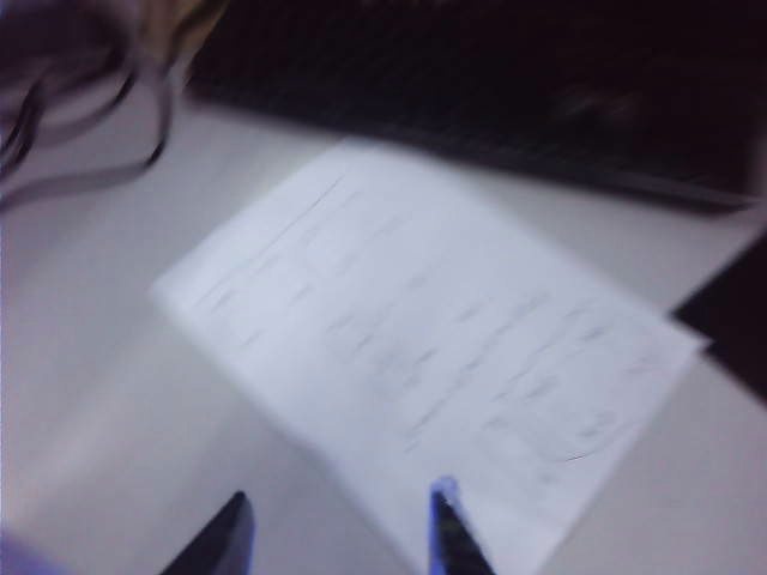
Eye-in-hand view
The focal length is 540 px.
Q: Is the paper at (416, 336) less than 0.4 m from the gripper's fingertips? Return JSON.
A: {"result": true}
